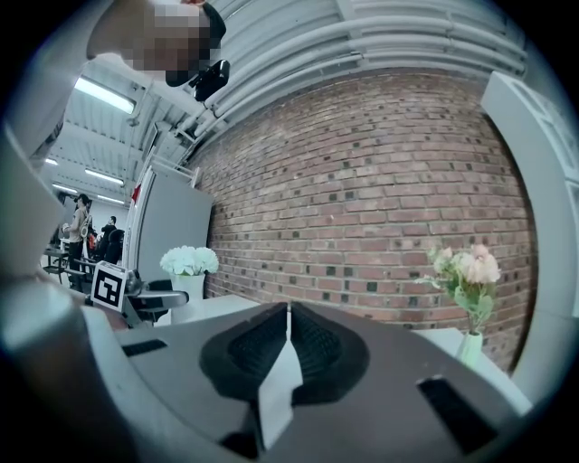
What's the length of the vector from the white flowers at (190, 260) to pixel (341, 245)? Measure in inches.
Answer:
approximately 21.8 inches
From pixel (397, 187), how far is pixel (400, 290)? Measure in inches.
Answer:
approximately 17.3 inches
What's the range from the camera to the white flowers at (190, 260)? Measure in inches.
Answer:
approximately 8.8 inches
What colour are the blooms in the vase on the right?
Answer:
Pale pink or peach
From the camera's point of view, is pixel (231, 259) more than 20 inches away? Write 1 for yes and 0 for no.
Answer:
1
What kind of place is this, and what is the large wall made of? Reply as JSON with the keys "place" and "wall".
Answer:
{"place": "indoor room", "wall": "brick"}
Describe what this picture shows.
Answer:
A fisheye view from a gripper looks out over its dark jaws toward vases of flowers by a brick wall, with one person close at the upper left and others in the background.
